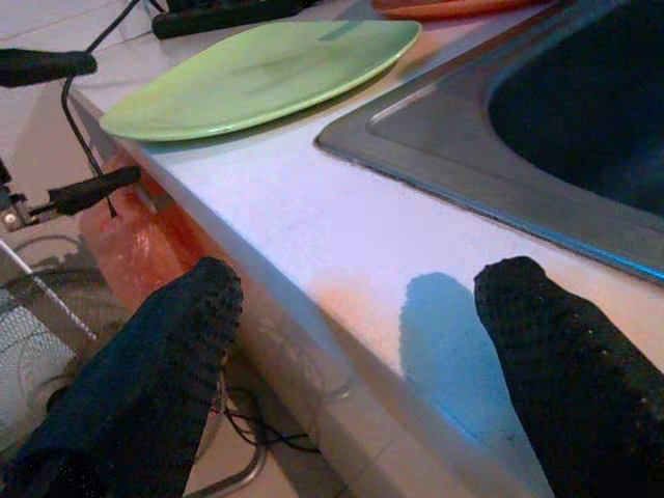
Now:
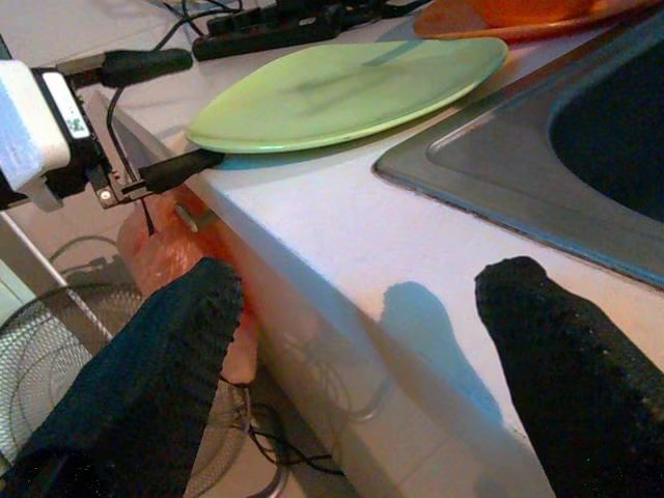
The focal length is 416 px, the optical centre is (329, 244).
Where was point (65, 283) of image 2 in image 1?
[30, 271]
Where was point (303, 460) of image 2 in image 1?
[280, 439]
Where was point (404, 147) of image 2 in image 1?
[344, 121]
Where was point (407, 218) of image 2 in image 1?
[340, 189]
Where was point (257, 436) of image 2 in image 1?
[235, 418]
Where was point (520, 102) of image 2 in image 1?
[462, 75]
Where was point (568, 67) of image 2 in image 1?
[512, 41]
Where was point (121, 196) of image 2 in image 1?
moved
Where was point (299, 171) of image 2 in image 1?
[244, 147]
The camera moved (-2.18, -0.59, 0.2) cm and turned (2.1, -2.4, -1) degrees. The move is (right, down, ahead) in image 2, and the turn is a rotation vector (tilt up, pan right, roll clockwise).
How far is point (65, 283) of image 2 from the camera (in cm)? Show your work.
Same point in image 1: (30, 271)
Lens distortion: small
Without the rotation = (30, 271) rotated by (-2.1, 2.4, 1) degrees = (54, 280)
Parallax in x = 54 − 65 = -11 px
Pixels from centre = 54 − 329 = -275 px
Depth = (focal length × move right − pixels from centre × move ahead) ÷ parallax = (416 × (-2.18) − (-275) × 0.2) ÷ (-11) = (-906.88 − (-55)) ÷ (-11) = -851.88 ÷ (-11) = 77.4 cm
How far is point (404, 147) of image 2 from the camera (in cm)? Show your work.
Same point in image 1: (344, 121)
Lens distortion: small
Without the rotation = (344, 121) rotated by (-2.1, 2.4, 1) degrees = (363, 138)
Parallax in x = 363 − 404 = -41 px
Pixels from centre = 363 − 329 = 34 px
Depth = (focal length × move right − pixels from centre × move ahead) ÷ parallax = (416 × (-2.18) − 34 × 0.2) ÷ (-41) = (-906.88 − 6.8) ÷ (-41) = -913.68 ÷ (-41) = 22.3 cm
